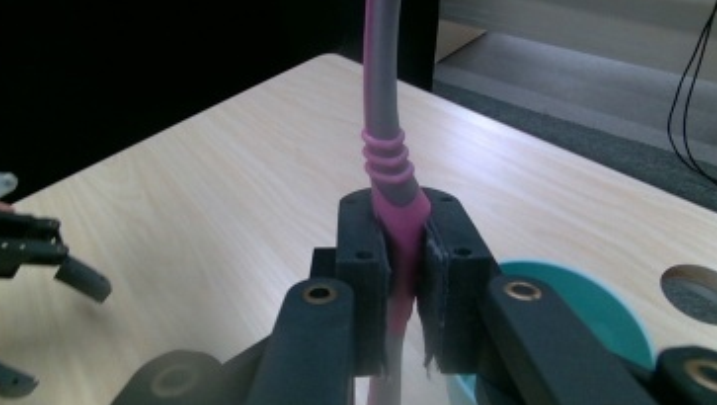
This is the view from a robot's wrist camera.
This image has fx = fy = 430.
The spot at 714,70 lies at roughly 112.2 cm from the camera.
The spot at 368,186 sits 42.6 cm from the camera.
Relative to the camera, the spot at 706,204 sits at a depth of 114.7 cm.
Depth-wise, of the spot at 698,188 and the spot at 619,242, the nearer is the spot at 619,242.
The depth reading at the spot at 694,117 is 135.1 cm.
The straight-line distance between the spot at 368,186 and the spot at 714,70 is 120.5 cm.
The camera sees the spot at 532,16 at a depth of 137.6 cm.
